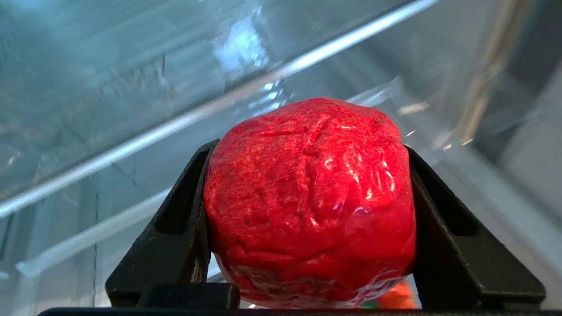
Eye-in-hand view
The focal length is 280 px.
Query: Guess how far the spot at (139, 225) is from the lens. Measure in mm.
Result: 327
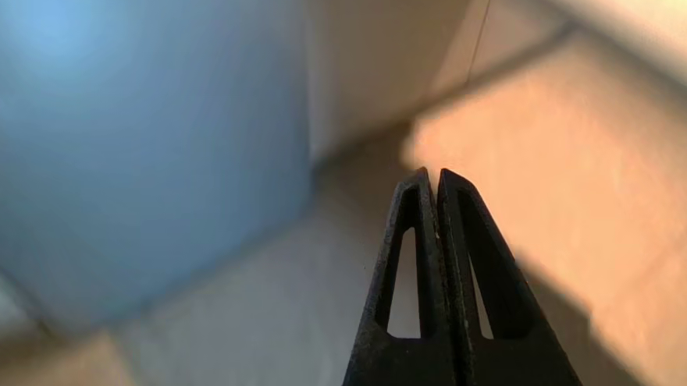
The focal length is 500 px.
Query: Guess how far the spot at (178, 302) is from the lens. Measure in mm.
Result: 1183
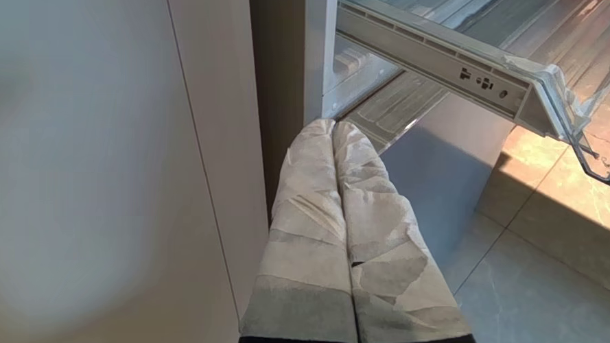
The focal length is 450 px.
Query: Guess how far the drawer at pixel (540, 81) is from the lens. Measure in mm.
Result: 321
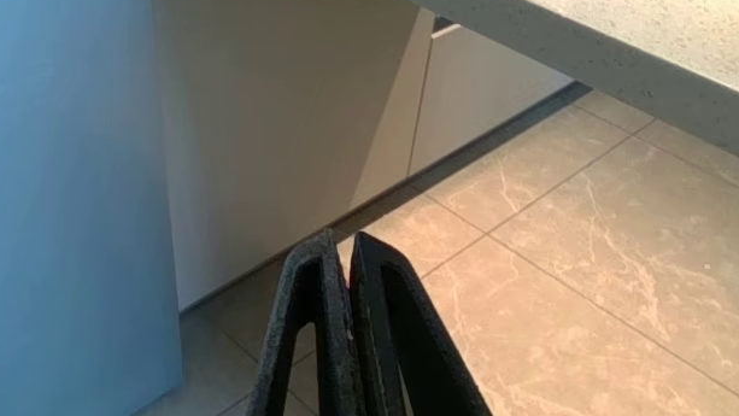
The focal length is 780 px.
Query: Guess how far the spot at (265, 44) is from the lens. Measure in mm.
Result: 1128
